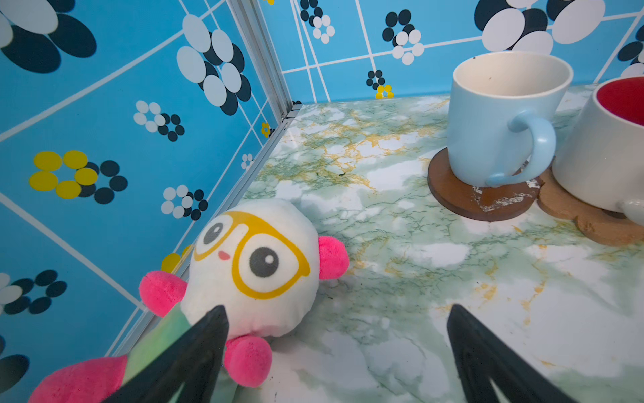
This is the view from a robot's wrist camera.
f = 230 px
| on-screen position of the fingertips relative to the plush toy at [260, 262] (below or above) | below |
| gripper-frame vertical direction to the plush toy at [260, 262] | down |
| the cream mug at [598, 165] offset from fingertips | 22.5 cm right, 1.8 cm up, 11.6 cm forward |
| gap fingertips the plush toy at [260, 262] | 9.3 cm |
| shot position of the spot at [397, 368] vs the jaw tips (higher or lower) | lower |
